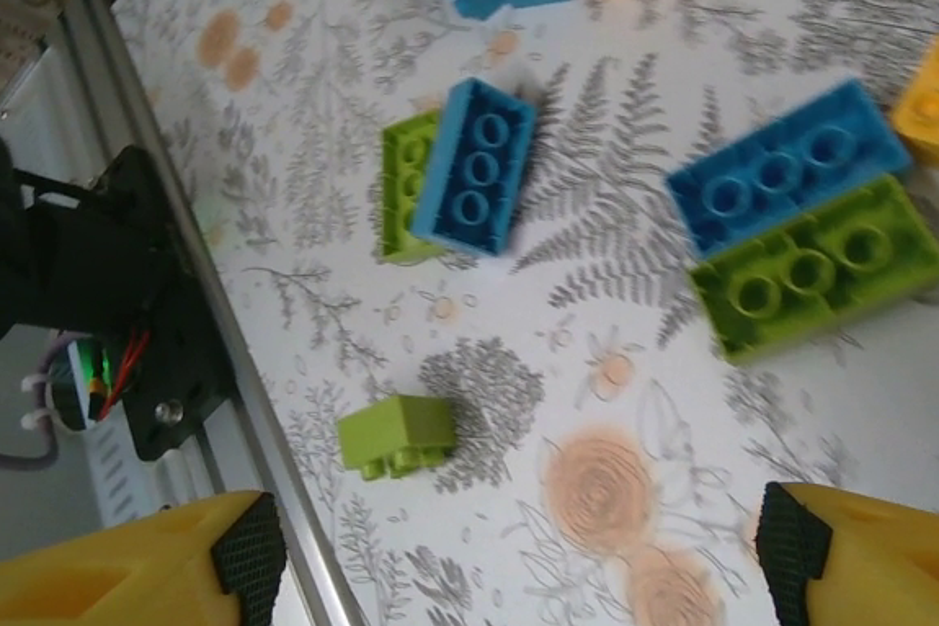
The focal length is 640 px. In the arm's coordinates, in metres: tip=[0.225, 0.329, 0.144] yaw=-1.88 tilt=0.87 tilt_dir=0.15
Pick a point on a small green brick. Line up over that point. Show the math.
Small green brick: pixel (399, 437)
Going straight down, the gripper lands at: (708, 493)
Offset right in the picture ≈ -0.099 m
Offset up in the picture ≈ 0.021 m
Picture right, in the arm's axes = (cos(yaw), sin(yaw)) = (cos(-1.88), sin(-1.88)) = (-0.304, -0.953)
Picture up, in the arm's axes = (-sin(yaw), cos(yaw)) = (0.953, -0.304)
Move = offset right × picture right + offset up × picture up = -0.099 × (-0.304, -0.953) + 0.021 × (0.953, -0.304) = (0.050, 0.088) m
Goal = tip + move = (0.225, 0.329) + (0.050, 0.088) = (0.275, 0.417) m
Length of the move = √(0.050² + 0.088²) = 0.101 m
Already lined up (within 0.02 m)? 0.101 ≥ 0.02, so no
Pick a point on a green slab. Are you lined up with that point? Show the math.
Green slab: pixel (820, 267)
Going straight down, the gripper lands at: (708, 493)
Offset right in the picture ≈ 0.044 m
Offset up in the picture ≈ 0.062 m
Picture right, in the arm's axes = (cos(yaw), sin(yaw)) = (cos(-1.88), sin(-1.88)) = (-0.304, -0.953)
Picture up, in the arm's axes = (-sin(yaw), cos(yaw)) = (0.953, -0.304)
Move = offset right × picture right + offset up × picture up = 0.044 × (-0.304, -0.953) + 0.062 × (0.953, -0.304) = (0.046, -0.061) m
Goal = tip + move = (0.225, 0.329) + (0.046, -0.061) = (0.271, 0.268) m
Length of the move = √(0.046² + (-0.061)²) = 0.076 m
Lined up (within 0.02 m)? 0.076 ≥ 0.02, so no
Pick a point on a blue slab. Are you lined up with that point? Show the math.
Blue slab: pixel (787, 177)
Going straight down, the gripper lands at: (708, 493)
Offset right in the picture ≈ 0.040 m
Offset up in the picture ≈ 0.092 m
Picture right, in the arm's axes = (cos(yaw), sin(yaw)) = (cos(-1.88), sin(-1.88)) = (-0.304, -0.953)
Picture up, in the arm's axes = (-sin(yaw), cos(yaw)) = (0.953, -0.304)
Move = offset right × picture right + offset up × picture up = 0.040 × (-0.304, -0.953) + 0.092 × (0.953, -0.304) = (0.076, -0.066) m
Goal = tip + move = (0.225, 0.329) + (0.076, -0.066) = (0.301, 0.263) m
Length of the move = √(0.076² + (-0.066)²) = 0.101 m
Lined up (within 0.02 m)? 0.101 ≥ 0.02, so no
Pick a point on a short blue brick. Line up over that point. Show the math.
Short blue brick: pixel (476, 160)
Going straight down, the gripper lands at: (708, 493)
Offset right in the picture ≈ -0.072 m
Offset up in the picture ≈ 0.126 m
Picture right, in the arm's axes = (cos(yaw), sin(yaw)) = (cos(-1.88), sin(-1.88)) = (-0.304, -0.953)
Picture up, in the arm's axes = (-sin(yaw), cos(yaw)) = (0.953, -0.304)
Move = offset right × picture right + offset up × picture up = -0.072 × (-0.304, -0.953) + 0.126 × (0.953, -0.304) = (0.142, 0.030) m
Goal = tip + move = (0.225, 0.329) + (0.142, 0.030) = (0.367, 0.359) m
Length of the move = √(0.142² + 0.030²) = 0.145 m
Already lined up (within 0.02 m)? 0.145 ≥ 0.02, so no
